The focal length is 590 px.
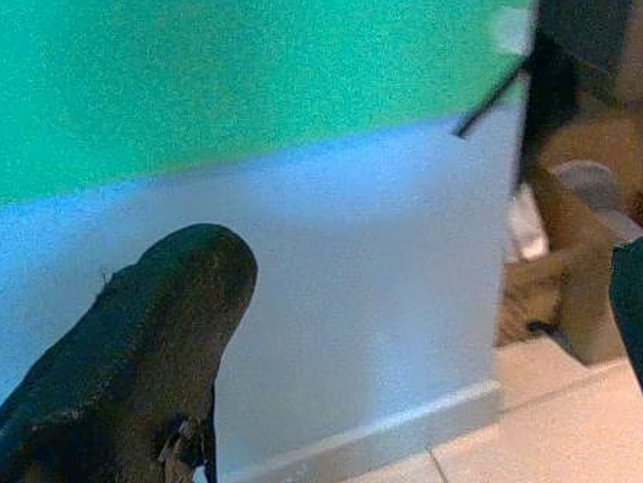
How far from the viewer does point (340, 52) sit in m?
0.49

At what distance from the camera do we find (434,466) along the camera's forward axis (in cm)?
85.0

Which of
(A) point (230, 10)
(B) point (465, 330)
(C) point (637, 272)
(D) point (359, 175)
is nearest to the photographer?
(C) point (637, 272)

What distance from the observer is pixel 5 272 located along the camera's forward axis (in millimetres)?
545

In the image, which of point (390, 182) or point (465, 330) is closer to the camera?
point (390, 182)

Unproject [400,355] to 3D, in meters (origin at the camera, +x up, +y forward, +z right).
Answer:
(-0.149, 0.776, 0.105)

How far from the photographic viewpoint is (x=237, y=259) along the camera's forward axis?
9.9 cm

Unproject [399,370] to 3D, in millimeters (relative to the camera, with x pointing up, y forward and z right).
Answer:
(-173, 793, 106)

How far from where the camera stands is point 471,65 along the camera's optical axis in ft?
1.77

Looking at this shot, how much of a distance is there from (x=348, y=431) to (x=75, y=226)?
0.47m

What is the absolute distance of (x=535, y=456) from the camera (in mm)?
839

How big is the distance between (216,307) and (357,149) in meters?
0.48

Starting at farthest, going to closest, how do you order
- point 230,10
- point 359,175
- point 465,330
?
point 465,330, point 359,175, point 230,10

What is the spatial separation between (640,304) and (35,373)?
82mm

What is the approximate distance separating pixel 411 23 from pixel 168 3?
198mm

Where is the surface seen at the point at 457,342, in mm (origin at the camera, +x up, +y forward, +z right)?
(-136, 792, 184)

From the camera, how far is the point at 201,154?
0.52 metres

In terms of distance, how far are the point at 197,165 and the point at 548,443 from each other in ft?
2.15

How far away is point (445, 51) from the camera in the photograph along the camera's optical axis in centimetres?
52.2

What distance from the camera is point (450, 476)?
0.84 meters

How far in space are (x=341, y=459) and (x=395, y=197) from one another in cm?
41.8

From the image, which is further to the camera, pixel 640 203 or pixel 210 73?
pixel 640 203

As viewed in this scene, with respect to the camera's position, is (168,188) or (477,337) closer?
(168,188)
